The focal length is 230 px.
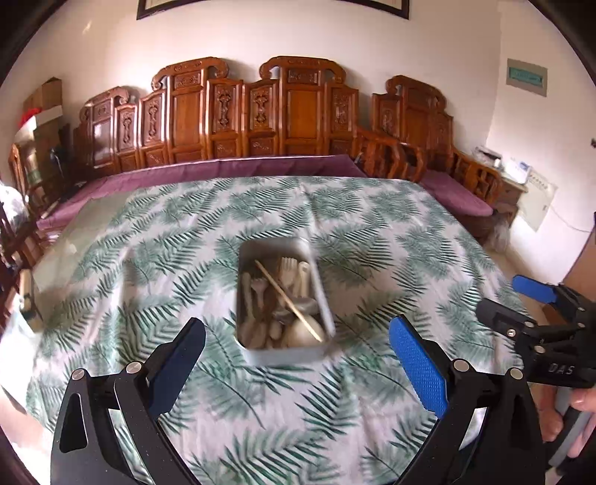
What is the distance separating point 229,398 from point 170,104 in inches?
59.69

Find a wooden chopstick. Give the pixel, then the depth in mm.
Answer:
(288, 300), 346 mm

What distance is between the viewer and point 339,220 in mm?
552

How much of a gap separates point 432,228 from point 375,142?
636 millimetres

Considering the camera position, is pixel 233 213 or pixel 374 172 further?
pixel 374 172

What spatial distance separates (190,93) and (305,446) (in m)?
1.580

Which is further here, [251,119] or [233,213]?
[251,119]

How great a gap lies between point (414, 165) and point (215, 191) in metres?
0.894

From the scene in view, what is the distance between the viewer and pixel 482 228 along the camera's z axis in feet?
3.444

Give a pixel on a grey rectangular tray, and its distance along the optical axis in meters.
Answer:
(328, 317), 0.286 meters

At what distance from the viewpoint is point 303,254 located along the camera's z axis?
40.8 centimetres

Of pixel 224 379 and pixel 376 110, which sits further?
pixel 376 110

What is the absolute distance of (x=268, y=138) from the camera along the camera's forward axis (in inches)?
48.26

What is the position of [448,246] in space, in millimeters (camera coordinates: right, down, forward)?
(391, -19, 504)

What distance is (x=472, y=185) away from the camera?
115.9 cm

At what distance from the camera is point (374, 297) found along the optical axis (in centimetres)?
37.6

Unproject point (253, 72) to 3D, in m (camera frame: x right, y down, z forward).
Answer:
(-0.268, -1.085, 1.041)

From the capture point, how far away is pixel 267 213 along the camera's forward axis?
55.6 cm

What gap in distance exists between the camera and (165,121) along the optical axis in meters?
1.069
